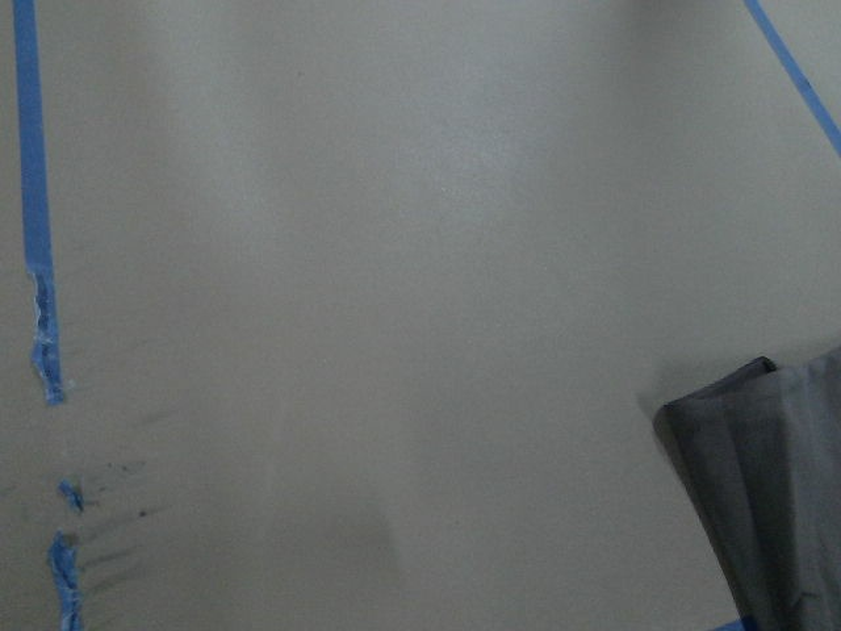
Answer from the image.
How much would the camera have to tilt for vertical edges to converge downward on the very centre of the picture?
24 deg
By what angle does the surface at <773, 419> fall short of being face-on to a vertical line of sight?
2 deg
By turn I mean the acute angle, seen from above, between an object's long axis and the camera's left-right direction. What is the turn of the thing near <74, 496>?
49 deg
